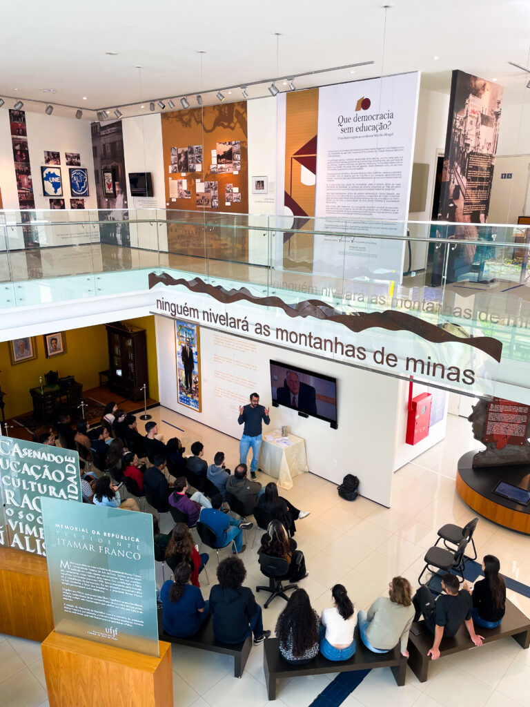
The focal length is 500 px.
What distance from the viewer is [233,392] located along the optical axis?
9.30 meters

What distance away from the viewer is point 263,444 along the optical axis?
26.9ft

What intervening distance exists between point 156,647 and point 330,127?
734 centimetres

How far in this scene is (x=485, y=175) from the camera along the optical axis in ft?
26.7

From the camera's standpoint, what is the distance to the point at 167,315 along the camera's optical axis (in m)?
7.64

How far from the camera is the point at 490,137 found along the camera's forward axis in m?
8.04

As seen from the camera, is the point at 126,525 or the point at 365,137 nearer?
the point at 126,525

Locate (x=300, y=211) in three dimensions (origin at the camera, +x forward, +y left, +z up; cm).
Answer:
(866, -61, 243)

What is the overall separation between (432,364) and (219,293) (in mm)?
3062

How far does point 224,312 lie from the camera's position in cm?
650

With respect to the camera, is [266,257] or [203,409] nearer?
[266,257]

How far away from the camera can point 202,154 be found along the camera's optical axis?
33.0 ft

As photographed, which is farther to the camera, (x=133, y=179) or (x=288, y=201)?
(x=133, y=179)

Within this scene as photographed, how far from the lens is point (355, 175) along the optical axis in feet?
25.5

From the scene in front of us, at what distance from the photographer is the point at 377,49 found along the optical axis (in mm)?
5906

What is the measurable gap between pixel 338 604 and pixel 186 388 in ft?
21.9

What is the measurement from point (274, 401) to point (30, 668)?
196 inches

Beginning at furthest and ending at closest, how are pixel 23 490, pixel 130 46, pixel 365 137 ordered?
pixel 365 137 → pixel 130 46 → pixel 23 490

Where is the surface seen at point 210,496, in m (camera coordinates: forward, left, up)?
(6.72, 0.73, -1.91)

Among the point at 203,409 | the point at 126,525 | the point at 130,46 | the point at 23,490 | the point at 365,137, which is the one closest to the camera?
the point at 126,525

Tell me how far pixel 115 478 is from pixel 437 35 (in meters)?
6.40

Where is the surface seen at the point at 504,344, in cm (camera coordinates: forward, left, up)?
(422, -201, 7)

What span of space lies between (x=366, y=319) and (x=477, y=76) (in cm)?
469
